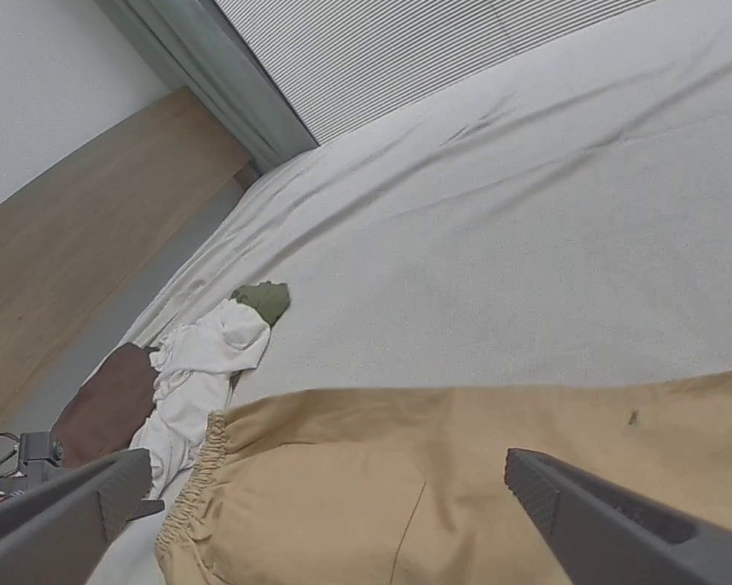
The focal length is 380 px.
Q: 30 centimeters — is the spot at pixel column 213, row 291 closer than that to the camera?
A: Nope
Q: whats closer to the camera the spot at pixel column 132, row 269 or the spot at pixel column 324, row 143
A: spot at pixel column 132, row 269
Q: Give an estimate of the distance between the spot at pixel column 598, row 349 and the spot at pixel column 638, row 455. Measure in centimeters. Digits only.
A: 8.4
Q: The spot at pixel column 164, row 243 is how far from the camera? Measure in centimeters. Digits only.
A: 106.7
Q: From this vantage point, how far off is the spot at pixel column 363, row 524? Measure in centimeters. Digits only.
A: 21.1
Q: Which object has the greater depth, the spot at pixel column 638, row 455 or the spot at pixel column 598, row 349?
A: spot at pixel column 598, row 349
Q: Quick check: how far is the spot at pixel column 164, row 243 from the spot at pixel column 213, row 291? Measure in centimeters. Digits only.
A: 45.8
